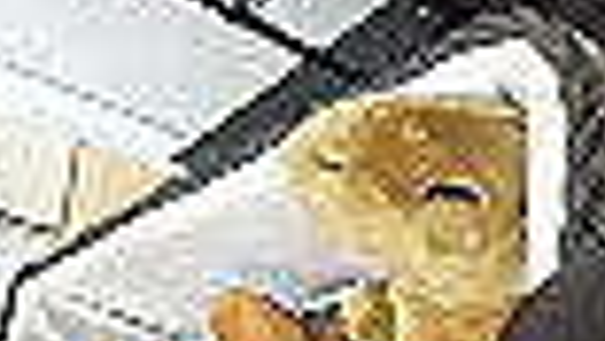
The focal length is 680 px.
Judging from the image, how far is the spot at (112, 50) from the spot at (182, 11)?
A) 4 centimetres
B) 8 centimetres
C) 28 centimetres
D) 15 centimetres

C

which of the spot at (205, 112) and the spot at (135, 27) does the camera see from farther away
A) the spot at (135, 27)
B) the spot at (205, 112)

B

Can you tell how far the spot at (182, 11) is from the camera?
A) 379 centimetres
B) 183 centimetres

B

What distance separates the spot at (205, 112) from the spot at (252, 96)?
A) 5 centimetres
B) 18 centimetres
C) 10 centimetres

B

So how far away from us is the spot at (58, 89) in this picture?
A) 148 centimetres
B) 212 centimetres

B

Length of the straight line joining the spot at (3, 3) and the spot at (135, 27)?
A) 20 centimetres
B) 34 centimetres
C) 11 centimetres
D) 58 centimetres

B

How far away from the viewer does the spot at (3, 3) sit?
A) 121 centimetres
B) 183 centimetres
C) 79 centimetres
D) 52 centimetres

B

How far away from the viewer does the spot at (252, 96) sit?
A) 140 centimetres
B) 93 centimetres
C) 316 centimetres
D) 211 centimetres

D

